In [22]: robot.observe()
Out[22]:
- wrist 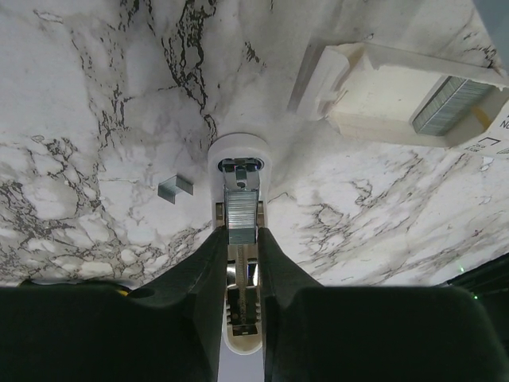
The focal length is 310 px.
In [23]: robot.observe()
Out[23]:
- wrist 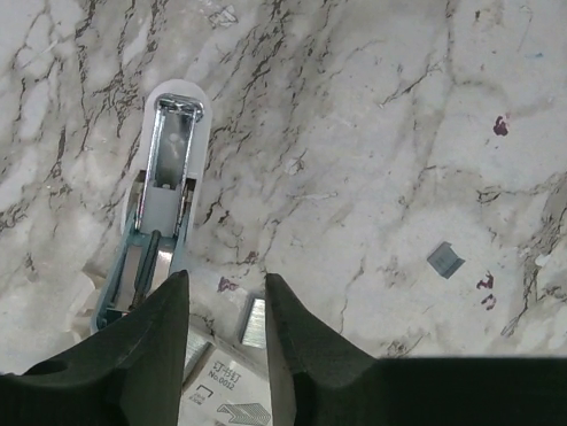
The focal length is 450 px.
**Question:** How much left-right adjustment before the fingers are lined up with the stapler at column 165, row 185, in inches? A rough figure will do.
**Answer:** Best guess: 1 inch left.

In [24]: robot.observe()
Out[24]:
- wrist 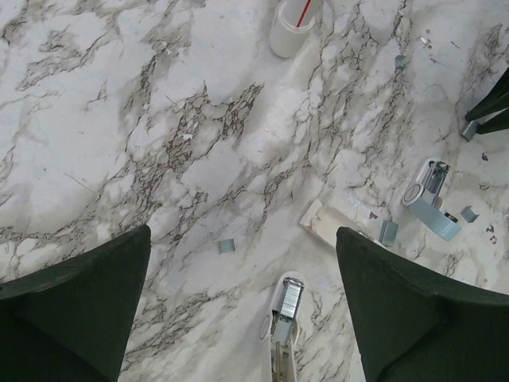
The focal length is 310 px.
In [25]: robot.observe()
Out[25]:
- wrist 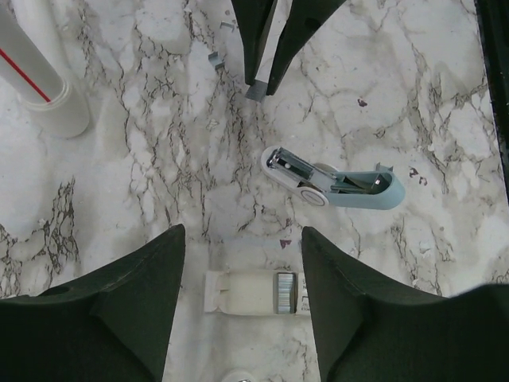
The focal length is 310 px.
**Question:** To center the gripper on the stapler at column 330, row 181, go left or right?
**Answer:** It's right for the stapler at column 330, row 181.

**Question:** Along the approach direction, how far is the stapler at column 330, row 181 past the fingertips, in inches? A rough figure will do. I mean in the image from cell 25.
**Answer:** 3 inches ahead.

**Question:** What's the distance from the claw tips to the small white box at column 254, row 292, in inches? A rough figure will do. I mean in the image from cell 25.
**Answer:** Close to 4 inches.

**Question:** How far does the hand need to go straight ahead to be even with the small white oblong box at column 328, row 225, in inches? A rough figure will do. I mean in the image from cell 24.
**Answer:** 3 inches more.

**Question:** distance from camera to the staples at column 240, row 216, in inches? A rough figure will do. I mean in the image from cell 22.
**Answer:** Around 6 inches.

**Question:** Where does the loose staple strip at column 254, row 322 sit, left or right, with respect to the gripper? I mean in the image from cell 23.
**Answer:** My answer: right.

